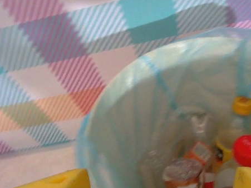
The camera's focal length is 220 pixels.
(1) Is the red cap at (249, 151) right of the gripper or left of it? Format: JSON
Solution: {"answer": "right"}
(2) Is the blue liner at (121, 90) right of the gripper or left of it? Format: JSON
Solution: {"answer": "left"}
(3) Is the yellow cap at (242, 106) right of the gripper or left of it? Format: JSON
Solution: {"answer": "right"}
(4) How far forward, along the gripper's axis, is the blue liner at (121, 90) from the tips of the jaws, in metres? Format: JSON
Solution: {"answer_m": 0.203}
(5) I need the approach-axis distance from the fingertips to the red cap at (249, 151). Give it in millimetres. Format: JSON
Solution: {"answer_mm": 85}
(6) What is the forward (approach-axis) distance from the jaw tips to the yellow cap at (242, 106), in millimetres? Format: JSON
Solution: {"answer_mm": 228}
